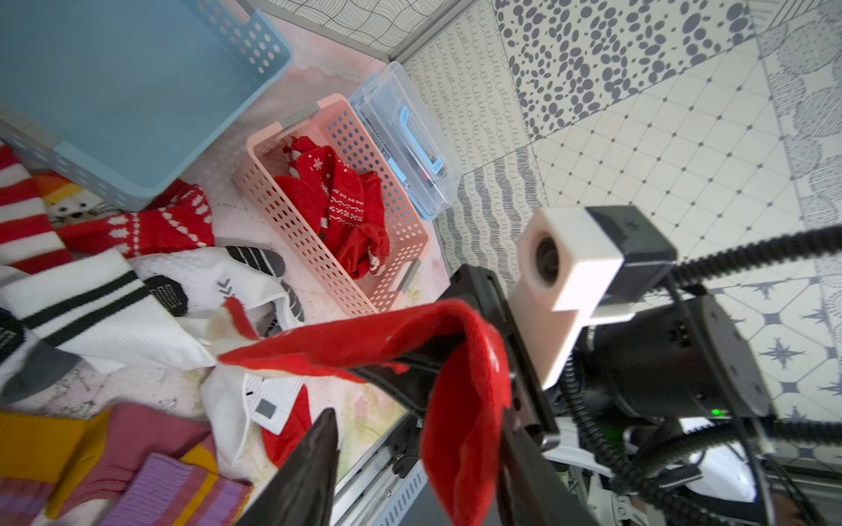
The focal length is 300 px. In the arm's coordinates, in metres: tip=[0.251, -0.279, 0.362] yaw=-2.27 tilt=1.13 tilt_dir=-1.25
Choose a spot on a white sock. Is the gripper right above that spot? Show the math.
White sock: at (86, 305)
Spot straight below the gripper: (167, 402)
Gap right in the picture ≈ -0.084 m
Gap up in the picture ≈ 0.068 m
Picture right, in the arm's axes = (cos(yaw), sin(yaw)) = (cos(-2.27), sin(-2.27)) = (-0.644, -0.765)
Picture up, in the arm's axes = (-sin(yaw), cos(yaw)) = (0.765, -0.644)
Move = gap right × picture right + gap up × picture up = -0.084 × (-0.644, -0.765) + 0.068 × (0.765, -0.644) = (0.106, 0.020) m
New position = tip + move = (0.251, -0.279) + (0.106, 0.020) = (0.357, -0.259) m
Distance to move = √(0.106² + 0.020²) = 0.108 m
Lined up (within 0.02 m)? 0.108 ≥ 0.02, so no
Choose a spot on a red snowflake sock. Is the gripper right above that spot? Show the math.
Red snowflake sock: at (168, 229)
Spot straight below the gripper: (167, 402)
Gap right in the picture ≈ -0.048 m
Gap up in the picture ≈ 0.161 m
Picture right, in the arm's axes = (cos(yaw), sin(yaw)) = (cos(-2.27), sin(-2.27)) = (-0.644, -0.765)
Picture up, in the arm's axes = (-sin(yaw), cos(yaw)) = (0.765, -0.644)
Move = gap right × picture right + gap up × picture up = -0.048 × (-0.644, -0.765) + 0.161 × (0.765, -0.644) = (0.154, -0.067) m
New position = tip + move = (0.251, -0.279) + (0.154, -0.067) = (0.405, -0.346) m
Distance to move = √(0.154² + (-0.067)²) = 0.168 m
Lined up (within 0.02 m)? 0.168 ≥ 0.02, so no
